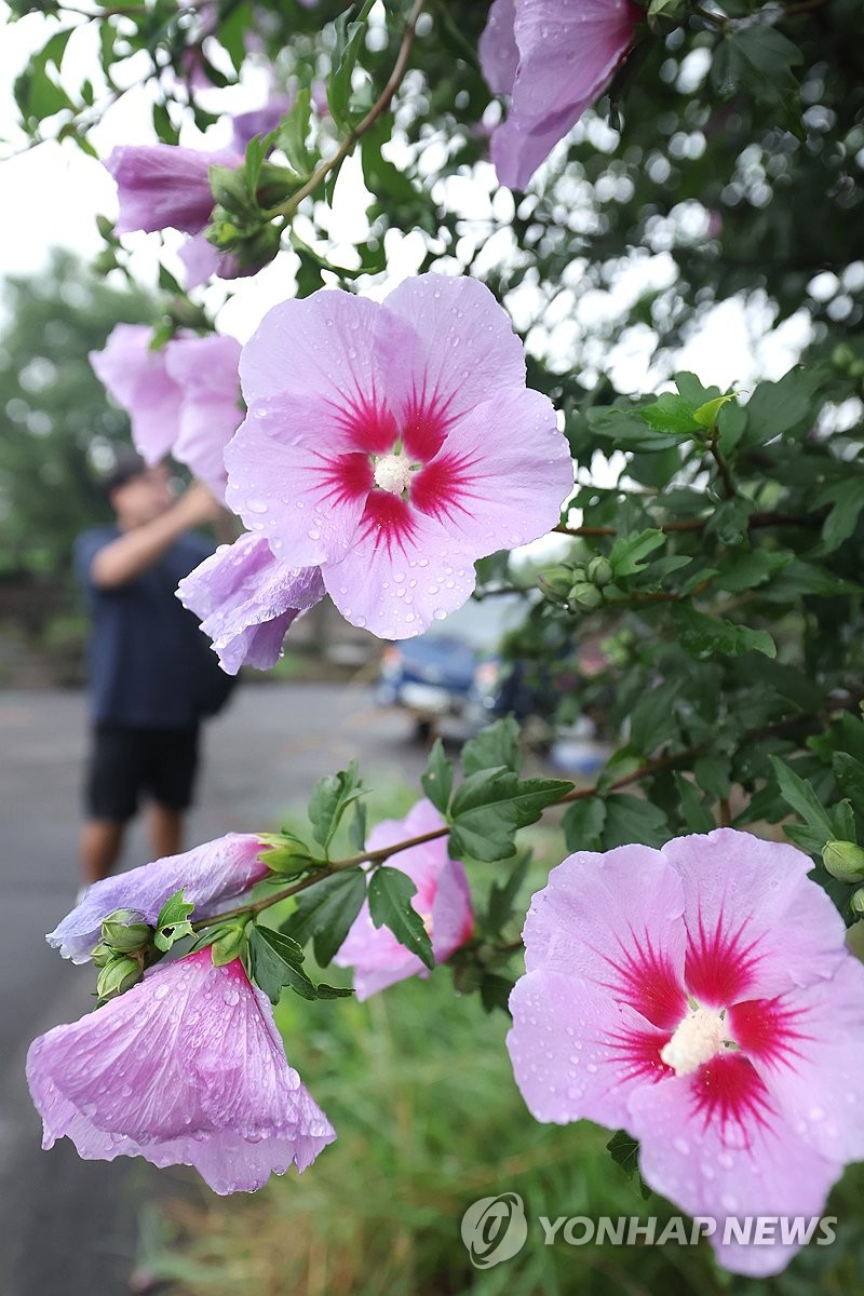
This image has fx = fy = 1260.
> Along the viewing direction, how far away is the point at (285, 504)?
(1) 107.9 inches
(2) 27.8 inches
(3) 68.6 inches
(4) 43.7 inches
(4) 43.7 inches
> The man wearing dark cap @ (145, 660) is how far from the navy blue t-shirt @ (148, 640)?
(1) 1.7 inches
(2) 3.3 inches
(2) 3.3 inches
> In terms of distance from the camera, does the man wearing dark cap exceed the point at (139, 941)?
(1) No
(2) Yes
(2) Yes
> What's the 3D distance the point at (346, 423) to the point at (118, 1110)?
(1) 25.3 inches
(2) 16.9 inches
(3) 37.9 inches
(1) 25.3 inches
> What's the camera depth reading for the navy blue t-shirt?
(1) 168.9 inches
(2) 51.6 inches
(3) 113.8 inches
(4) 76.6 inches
(1) 168.9 inches
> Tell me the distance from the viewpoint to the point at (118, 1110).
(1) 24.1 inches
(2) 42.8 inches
(2) 42.8 inches
